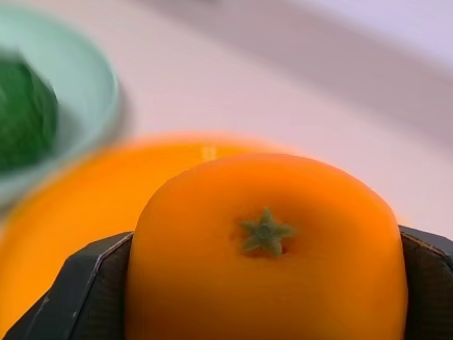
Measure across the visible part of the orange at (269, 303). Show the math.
Real size: about 5.6 cm
Edge pixels: (126, 298), (405, 308)
Size in pixels = sqrt((405 - 126)^2 + (308 - 298)^2) = 279 px
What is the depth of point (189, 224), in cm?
8.3
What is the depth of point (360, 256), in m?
0.079
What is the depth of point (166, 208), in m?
0.088
